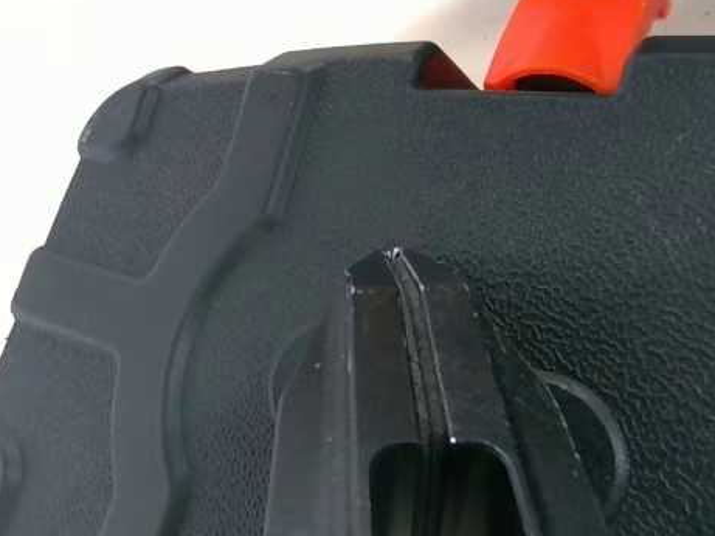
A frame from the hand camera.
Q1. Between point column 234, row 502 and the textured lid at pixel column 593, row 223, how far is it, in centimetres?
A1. The estimated distance from point column 234, row 502 to the textured lid at pixel column 593, row 223 is 7.8 cm.

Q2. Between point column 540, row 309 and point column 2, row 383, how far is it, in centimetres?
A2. The estimated distance from point column 540, row 309 to point column 2, row 383 is 13.3 cm.

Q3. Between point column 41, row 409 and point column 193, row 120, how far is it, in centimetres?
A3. The estimated distance from point column 41, row 409 to point column 193, row 120 is 7.7 cm.

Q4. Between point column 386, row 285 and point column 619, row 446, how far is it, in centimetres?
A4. The estimated distance from point column 386, row 285 to point column 619, row 446 is 3.9 cm.

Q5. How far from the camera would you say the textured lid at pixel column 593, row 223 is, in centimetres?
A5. The scene depth at the textured lid at pixel column 593, row 223 is 9.6 cm.

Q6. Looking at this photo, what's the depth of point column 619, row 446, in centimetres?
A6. From the viewpoint of this photo, point column 619, row 446 is 8.6 cm away.

